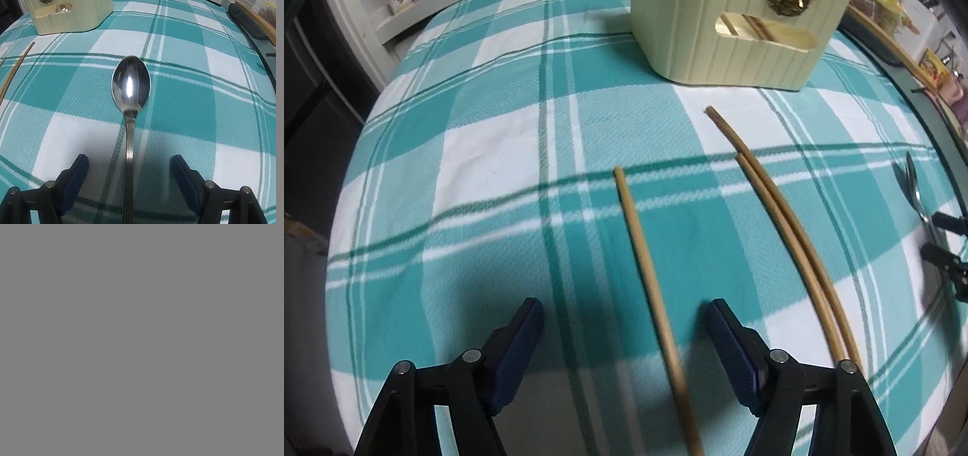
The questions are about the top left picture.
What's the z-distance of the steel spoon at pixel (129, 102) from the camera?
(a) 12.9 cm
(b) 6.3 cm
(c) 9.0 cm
a
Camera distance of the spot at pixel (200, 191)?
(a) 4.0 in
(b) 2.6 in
b
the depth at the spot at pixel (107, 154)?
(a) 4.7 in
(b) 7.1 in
a
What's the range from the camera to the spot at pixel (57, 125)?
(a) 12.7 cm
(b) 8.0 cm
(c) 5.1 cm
a
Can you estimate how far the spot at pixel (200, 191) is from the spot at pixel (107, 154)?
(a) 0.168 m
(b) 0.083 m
b
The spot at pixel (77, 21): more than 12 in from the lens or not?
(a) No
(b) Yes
a
